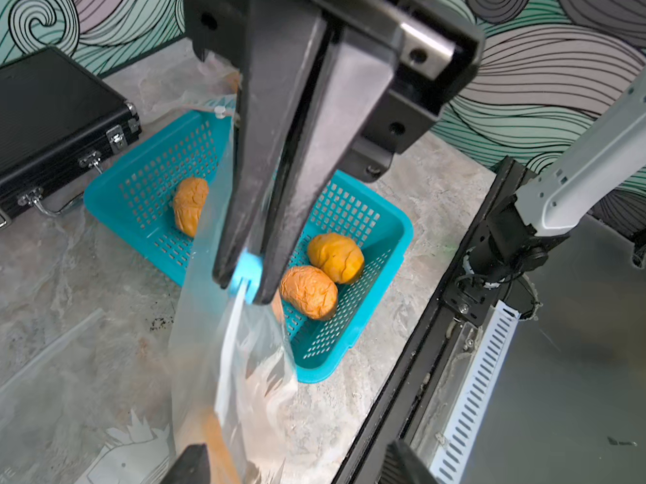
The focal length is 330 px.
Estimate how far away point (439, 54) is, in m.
0.10
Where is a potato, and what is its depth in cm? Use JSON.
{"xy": [307, 287], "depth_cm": 43.2}
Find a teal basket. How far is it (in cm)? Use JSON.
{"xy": [129, 197], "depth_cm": 43.9}
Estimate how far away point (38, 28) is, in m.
0.53
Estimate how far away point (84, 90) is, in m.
0.51
